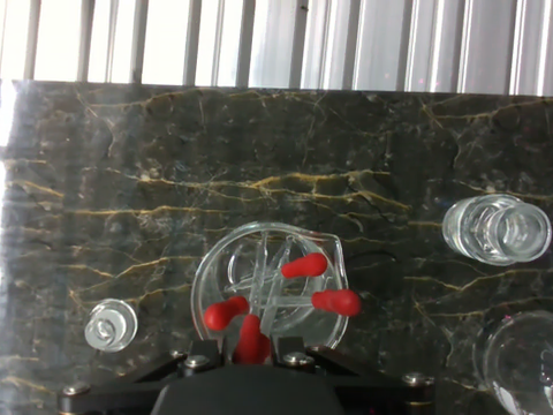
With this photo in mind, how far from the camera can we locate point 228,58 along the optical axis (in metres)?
0.384

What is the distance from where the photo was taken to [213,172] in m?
0.382

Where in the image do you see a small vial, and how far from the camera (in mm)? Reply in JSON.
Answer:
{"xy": [498, 228], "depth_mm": 319}

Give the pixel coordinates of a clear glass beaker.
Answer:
(270, 287)

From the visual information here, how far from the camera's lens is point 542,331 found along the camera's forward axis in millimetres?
375

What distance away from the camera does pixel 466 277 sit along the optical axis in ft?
1.283

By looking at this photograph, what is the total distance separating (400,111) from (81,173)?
9.44 inches

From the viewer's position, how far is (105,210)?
379 millimetres

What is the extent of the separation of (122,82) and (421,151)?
8.90 inches

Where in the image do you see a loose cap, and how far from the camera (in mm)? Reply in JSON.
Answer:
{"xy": [110, 325], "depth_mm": 373}

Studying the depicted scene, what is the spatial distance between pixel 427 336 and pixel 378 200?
0.349 ft

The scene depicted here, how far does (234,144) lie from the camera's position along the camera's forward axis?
1.257 ft

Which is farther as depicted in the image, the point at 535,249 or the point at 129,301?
the point at 129,301

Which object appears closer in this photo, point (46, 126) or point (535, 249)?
point (535, 249)

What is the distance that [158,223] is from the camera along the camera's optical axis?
38.1 centimetres

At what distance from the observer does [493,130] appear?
1.283ft

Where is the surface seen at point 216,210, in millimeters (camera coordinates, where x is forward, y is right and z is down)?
(383, -45, 2)

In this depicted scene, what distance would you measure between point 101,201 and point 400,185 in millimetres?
221

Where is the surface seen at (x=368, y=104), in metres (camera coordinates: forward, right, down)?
(0.387, 0.068, -0.076)
